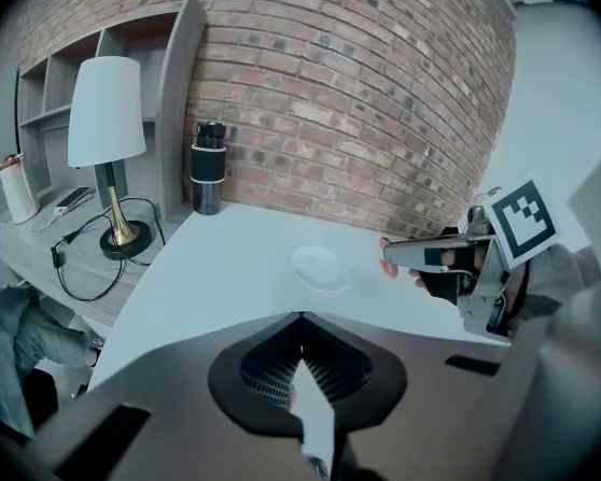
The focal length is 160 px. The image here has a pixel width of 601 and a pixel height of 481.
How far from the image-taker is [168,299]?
0.219 meters

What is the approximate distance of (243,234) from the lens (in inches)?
16.45

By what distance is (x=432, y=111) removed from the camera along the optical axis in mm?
399

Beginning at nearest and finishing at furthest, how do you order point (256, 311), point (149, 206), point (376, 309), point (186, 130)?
point (256, 311) < point (376, 309) < point (186, 130) < point (149, 206)

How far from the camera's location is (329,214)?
2.015 feet

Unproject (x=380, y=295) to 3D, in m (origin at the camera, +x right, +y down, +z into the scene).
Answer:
(0.198, 0.137, 0.370)

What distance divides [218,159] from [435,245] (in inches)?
18.05

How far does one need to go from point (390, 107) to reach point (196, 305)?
0.732 meters

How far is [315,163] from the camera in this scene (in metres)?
0.493

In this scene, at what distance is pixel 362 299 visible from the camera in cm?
34.6

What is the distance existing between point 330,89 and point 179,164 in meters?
0.502

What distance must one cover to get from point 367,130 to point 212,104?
1.578 feet

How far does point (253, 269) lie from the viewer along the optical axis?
1.092ft

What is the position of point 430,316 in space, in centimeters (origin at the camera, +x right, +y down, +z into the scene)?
(34.4, 20.6, 34.5)

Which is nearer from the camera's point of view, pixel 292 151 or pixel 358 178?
pixel 292 151

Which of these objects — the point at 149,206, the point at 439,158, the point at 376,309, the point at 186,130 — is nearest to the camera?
the point at 376,309

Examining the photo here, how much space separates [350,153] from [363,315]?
47.9 cm

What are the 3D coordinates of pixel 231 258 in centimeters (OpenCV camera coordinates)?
(-15.1, 4.0, 33.7)

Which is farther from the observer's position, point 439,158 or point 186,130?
point 439,158

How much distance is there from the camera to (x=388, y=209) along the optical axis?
634 millimetres

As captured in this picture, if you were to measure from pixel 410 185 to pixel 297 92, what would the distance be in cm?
54.8

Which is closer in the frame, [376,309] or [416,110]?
[376,309]

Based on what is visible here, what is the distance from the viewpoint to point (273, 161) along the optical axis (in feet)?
1.562
